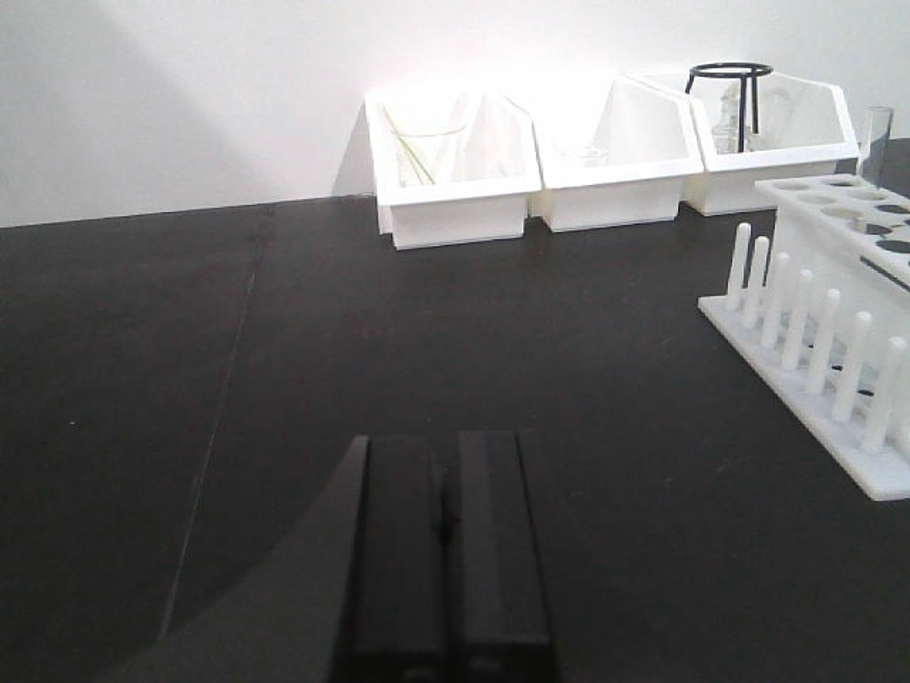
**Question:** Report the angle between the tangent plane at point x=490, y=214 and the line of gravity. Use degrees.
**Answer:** 13 degrees

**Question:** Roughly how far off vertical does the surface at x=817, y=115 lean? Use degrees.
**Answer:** 8 degrees

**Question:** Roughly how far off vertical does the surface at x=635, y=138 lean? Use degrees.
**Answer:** 7 degrees

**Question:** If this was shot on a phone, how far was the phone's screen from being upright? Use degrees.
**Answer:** 29 degrees

